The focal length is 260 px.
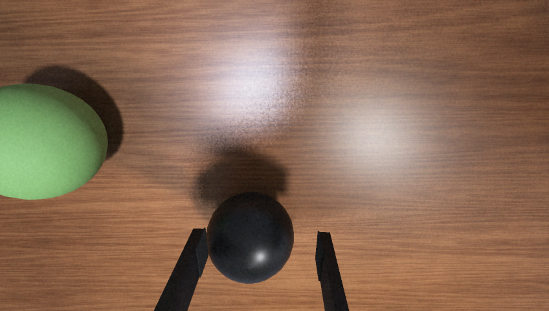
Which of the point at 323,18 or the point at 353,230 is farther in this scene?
the point at 353,230

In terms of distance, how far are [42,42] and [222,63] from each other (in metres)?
0.106

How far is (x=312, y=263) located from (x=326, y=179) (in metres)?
0.079

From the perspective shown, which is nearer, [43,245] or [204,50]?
[204,50]

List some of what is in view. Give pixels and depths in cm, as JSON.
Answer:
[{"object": "ball", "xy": [250, 237], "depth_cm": 14.6}]

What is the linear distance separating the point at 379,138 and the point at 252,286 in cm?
16.3

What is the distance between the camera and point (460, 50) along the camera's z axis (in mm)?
154

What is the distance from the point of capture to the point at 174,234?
0.209 m

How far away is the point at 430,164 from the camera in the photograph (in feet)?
0.600

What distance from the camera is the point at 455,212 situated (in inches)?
7.80

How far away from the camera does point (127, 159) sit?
18.4 centimetres

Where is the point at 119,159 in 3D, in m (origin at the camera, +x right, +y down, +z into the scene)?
(-0.108, 0.002, 0.184)

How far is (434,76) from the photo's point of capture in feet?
0.525

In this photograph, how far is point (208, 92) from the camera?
6.52 inches

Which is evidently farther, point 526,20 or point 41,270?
point 41,270

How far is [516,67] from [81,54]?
25.9 cm

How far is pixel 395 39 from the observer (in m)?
0.152

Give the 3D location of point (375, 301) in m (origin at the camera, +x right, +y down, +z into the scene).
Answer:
(0.090, 0.130, 0.236)
